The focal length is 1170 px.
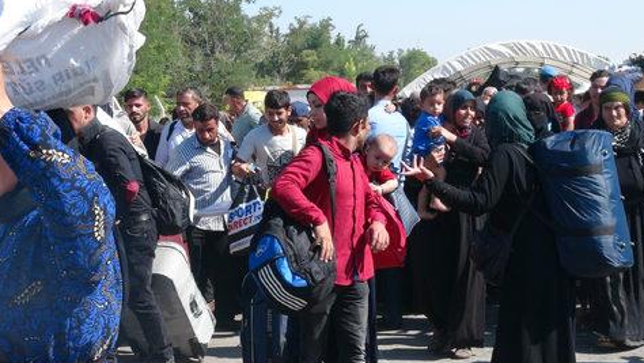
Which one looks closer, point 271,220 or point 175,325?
point 271,220

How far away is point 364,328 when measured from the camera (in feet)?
20.1

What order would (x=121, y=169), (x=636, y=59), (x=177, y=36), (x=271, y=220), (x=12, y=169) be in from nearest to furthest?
(x=12, y=169) → (x=271, y=220) → (x=121, y=169) → (x=636, y=59) → (x=177, y=36)

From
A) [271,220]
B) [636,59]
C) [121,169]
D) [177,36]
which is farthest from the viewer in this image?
[177,36]

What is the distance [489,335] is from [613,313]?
46.3 inches

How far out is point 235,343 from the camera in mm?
9188

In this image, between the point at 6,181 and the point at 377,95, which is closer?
the point at 6,181

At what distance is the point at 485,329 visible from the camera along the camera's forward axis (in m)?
9.40

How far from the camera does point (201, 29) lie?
62.7 m

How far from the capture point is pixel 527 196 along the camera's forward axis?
628 cm

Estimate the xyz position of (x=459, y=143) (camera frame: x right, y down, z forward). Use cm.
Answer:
(83, -23, 703)

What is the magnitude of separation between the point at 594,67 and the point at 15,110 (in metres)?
17.9

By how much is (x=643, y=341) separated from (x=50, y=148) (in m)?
6.53

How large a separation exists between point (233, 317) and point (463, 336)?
2.32 metres

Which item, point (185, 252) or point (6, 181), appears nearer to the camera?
point (6, 181)

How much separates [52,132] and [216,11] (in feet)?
202

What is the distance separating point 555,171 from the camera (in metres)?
6.26

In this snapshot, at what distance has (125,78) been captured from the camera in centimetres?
369

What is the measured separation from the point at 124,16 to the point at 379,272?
6243 millimetres

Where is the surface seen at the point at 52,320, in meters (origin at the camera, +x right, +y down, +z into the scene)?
(-0.73, 0.38, 3.14)

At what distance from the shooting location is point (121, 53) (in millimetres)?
3582

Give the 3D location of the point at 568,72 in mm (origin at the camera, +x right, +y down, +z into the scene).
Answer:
(4256, -1876, 20326)

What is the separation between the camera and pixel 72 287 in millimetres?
3127
